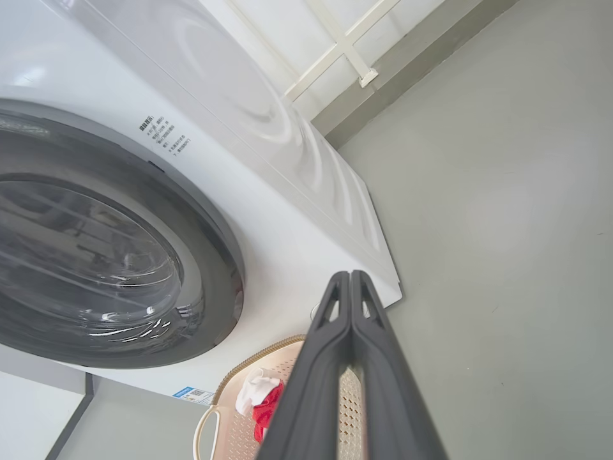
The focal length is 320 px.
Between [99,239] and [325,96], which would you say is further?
[325,96]

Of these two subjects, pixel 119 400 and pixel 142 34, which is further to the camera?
pixel 119 400

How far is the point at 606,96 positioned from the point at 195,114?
28.64 inches

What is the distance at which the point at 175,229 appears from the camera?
41.7 centimetres

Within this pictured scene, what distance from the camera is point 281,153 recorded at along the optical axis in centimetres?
53.3

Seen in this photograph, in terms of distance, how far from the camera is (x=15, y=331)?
557 millimetres

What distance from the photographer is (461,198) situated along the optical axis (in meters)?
0.665

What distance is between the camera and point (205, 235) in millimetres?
414

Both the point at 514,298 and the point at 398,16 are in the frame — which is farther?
the point at 398,16

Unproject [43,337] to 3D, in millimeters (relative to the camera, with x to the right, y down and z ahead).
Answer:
(-465, 190, 572)

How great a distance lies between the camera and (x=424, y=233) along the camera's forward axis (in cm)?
68.2

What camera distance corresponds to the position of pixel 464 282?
1.772 ft

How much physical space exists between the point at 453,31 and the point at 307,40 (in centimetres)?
52.1

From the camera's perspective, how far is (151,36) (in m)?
0.408

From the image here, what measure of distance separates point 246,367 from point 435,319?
0.383 metres

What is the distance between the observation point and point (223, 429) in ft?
1.967

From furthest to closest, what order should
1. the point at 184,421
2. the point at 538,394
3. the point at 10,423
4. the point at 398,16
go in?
the point at 10,423 > the point at 398,16 > the point at 184,421 > the point at 538,394

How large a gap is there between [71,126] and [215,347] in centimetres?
40.0

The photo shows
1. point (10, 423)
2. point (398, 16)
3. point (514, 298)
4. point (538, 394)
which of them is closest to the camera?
point (538, 394)

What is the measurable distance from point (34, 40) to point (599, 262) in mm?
722

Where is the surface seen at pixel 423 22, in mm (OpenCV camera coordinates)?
(444, -790, 1198)

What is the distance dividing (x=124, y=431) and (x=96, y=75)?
1322 mm

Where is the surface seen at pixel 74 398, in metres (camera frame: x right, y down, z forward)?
(-1.214, 0.880, 1.649)
